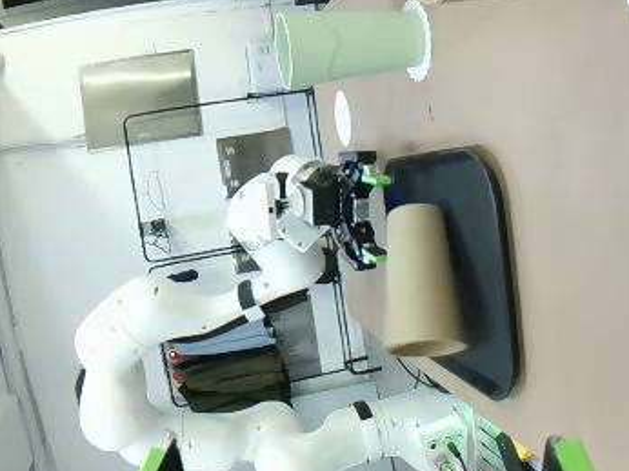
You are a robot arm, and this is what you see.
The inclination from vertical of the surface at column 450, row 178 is 88 degrees.
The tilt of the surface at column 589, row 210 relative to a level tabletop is 0 degrees.
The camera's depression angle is 11 degrees.
